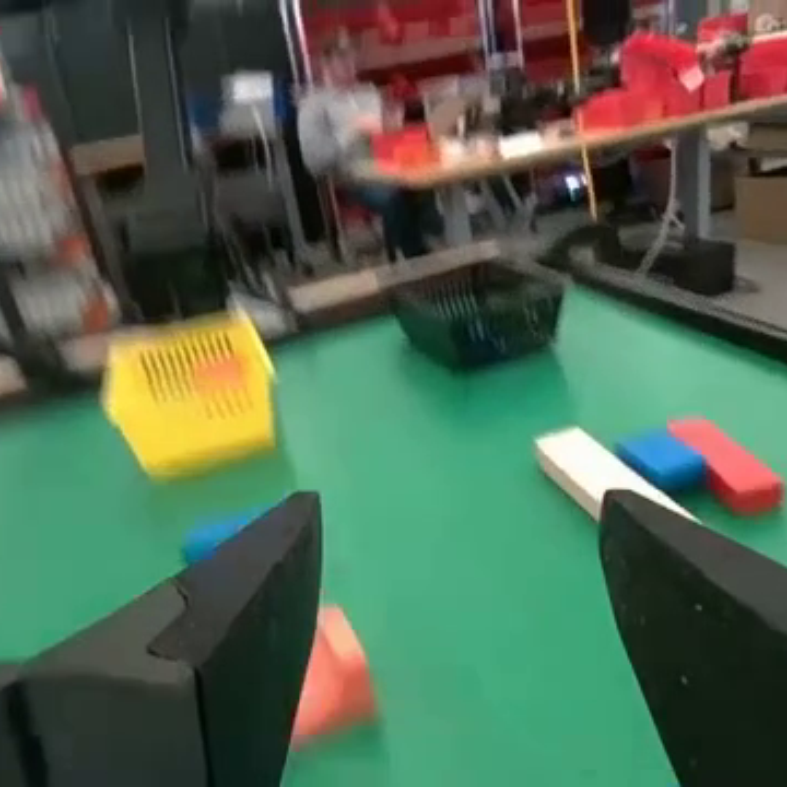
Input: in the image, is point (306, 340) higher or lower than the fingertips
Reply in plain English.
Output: In the image, point (306, 340) appears higher than the fingertips.
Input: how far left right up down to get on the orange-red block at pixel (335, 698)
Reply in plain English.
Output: 3.2 cm left and 15.0 cm down to line up with the orange-red block at pixel (335, 698).
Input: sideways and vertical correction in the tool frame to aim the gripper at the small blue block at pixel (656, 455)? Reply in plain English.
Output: Aligning the claw with the small blue block at pixel (656, 455) in the tool frame takes 13.1 cm right and 10.5 cm down.
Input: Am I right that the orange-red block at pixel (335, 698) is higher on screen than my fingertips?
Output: No.
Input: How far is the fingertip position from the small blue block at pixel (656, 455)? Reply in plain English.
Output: It's 29.5 cm.
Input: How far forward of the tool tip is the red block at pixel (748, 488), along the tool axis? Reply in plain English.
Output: Roughly 20.9 cm ahead of the tips.
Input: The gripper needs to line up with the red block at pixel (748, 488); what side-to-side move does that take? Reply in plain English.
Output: I'd say 16.4 cm right.
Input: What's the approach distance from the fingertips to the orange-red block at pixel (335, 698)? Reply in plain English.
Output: Roughly 11.8 cm.
